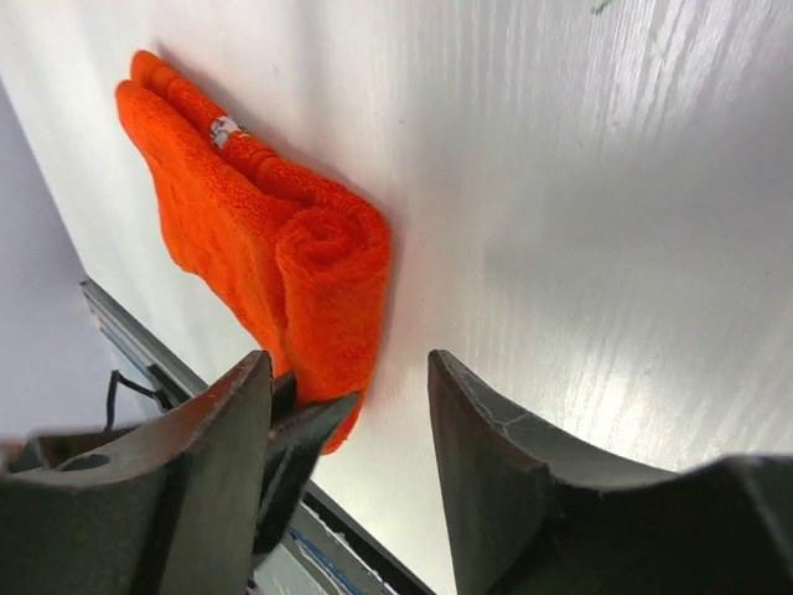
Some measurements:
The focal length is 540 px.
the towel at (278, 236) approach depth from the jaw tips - 62mm
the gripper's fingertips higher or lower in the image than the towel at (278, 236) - lower
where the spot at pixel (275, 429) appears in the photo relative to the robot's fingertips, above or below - below
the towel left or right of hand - left
